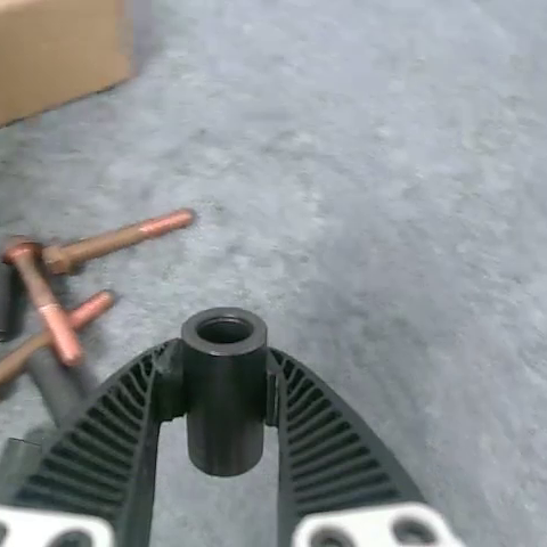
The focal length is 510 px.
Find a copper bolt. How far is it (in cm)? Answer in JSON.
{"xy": [62, 259], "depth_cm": 24.6}
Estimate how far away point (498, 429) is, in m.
0.233
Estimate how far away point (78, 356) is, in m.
0.222
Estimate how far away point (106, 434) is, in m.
0.095
